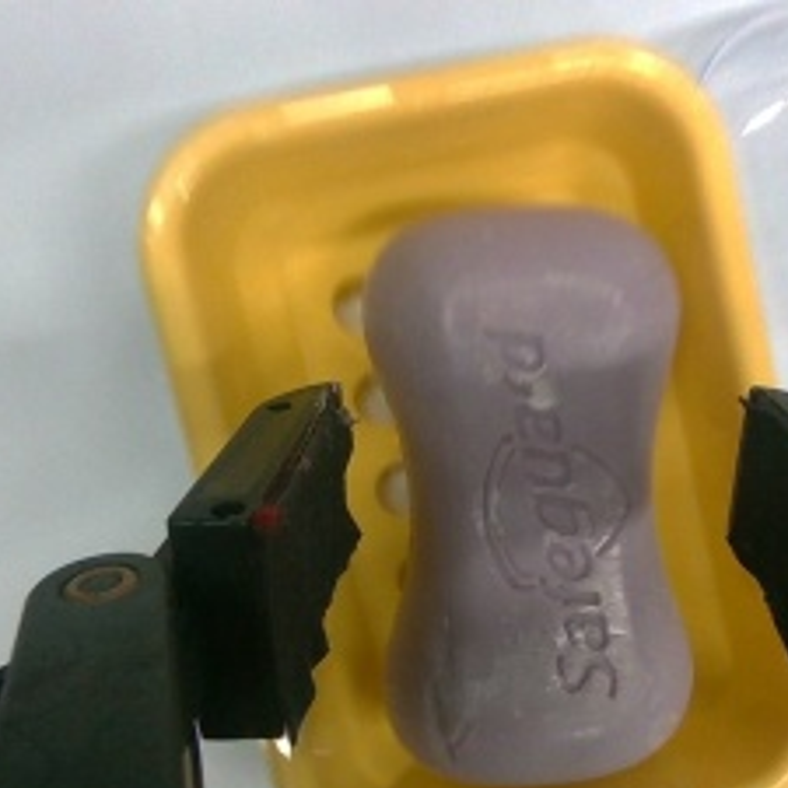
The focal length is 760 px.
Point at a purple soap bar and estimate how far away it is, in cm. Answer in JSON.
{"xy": [520, 306], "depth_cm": 9.0}
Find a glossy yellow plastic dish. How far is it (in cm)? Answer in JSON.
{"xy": [572, 124], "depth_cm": 12.8}
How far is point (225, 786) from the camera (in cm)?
15.2
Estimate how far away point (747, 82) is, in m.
0.155
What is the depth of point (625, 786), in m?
0.134
